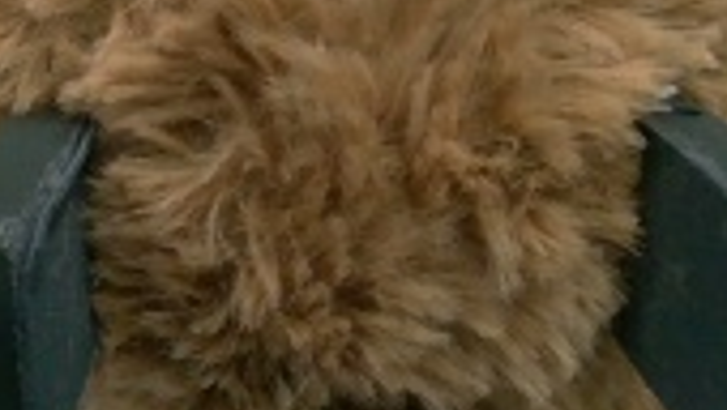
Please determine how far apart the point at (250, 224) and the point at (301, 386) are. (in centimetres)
1.7 cm
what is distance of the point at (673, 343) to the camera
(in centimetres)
9.1 cm
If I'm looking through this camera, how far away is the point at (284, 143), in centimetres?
8.5 cm
